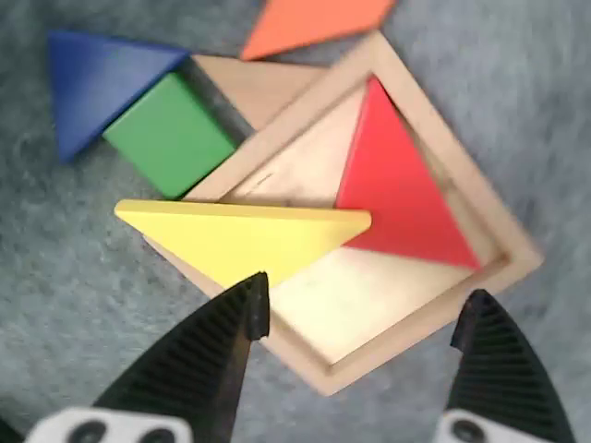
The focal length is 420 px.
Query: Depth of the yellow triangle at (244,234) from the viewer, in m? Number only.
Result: 0.174
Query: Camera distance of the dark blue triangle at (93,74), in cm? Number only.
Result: 15.7
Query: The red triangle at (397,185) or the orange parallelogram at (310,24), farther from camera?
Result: red triangle
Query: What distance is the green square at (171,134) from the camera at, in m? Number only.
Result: 0.165
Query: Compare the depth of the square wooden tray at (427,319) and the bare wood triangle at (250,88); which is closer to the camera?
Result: bare wood triangle
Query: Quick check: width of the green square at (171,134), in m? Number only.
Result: 0.038
